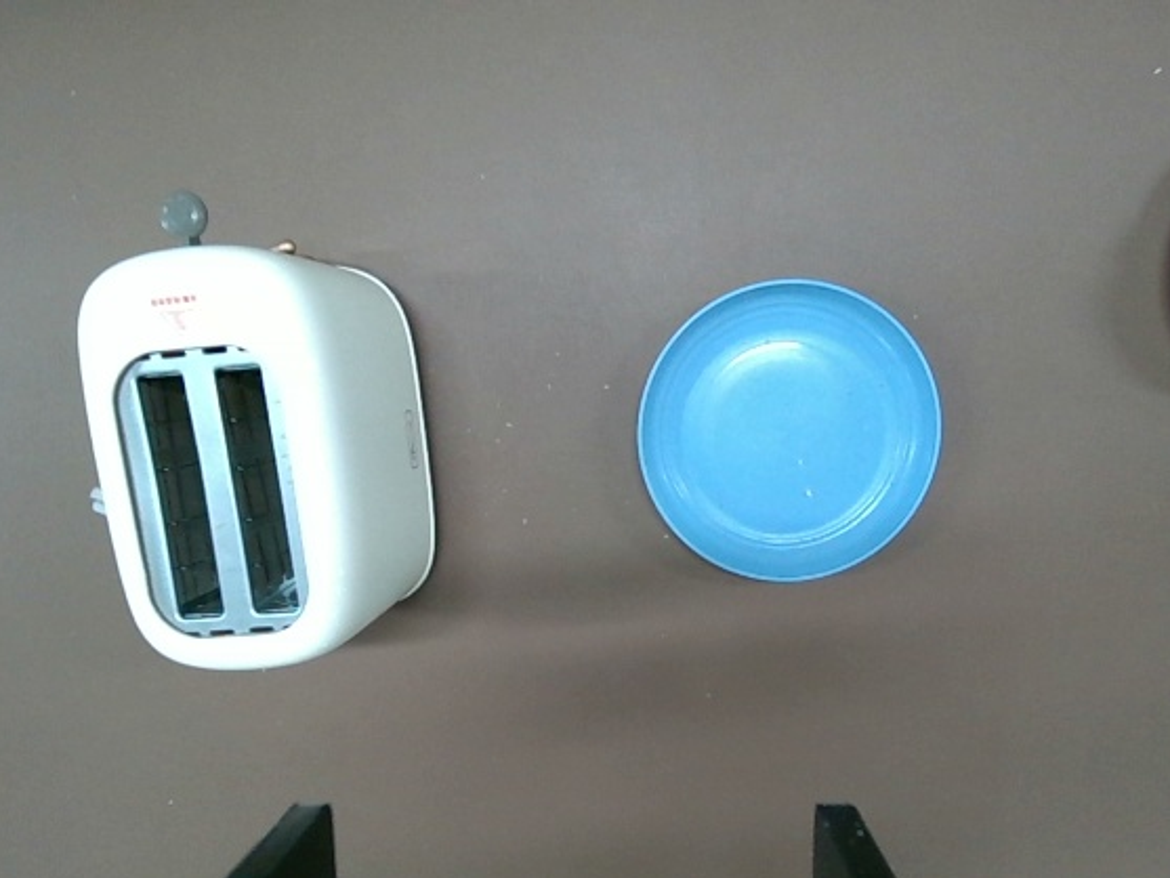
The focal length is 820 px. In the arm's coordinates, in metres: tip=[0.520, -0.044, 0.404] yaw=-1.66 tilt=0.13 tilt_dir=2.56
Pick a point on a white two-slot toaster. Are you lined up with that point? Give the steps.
White two-slot toaster: at (255, 461)
Spot straight below the gripper: (649, 488)
Error right in the image ≈ -0.205 m
Error up in the image ≈ 0.037 m
Image right, in the arm's axes = (cos(yaw), sin(yaw)) = (cos(-1.66), sin(-1.66)) = (-0.089, -0.996)
Image up, in the arm's axes = (-sin(yaw), cos(yaw)) = (0.996, -0.089)
Move = error right * image right + error up * image up = -0.205 * (-0.089, -0.996) + 0.037 * (0.996, -0.089) = (0.055, 0.201) m
New position = tip + move = (0.520, -0.044) + (0.055, 0.201) = (0.575, 0.157) m
Distance to move = sqrt(0.055^2 + 0.201^2) = 0.208 m
Lined up (within 0.02 m)? 0.208 >= 0.02, so no
